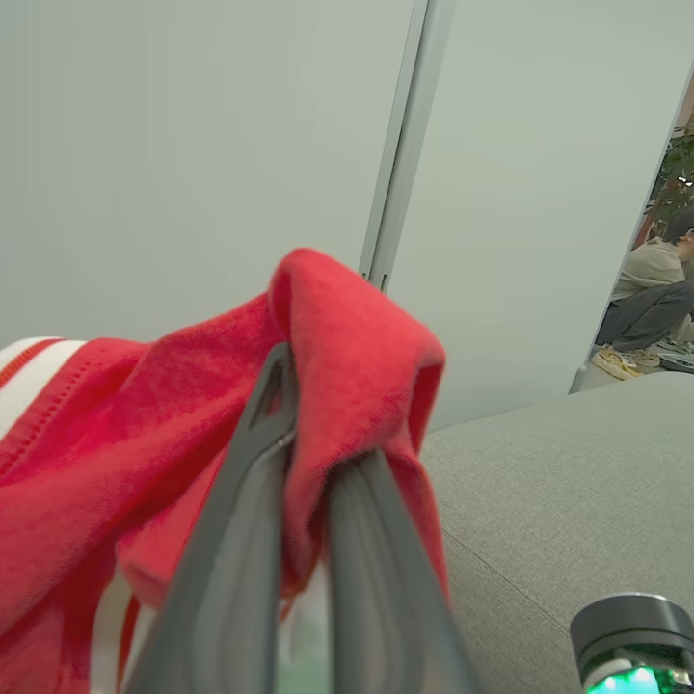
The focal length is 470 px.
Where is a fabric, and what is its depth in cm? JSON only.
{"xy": [646, 316], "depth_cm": 202.2}
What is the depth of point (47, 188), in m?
0.469
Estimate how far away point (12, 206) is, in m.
0.457
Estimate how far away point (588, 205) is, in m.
1.097
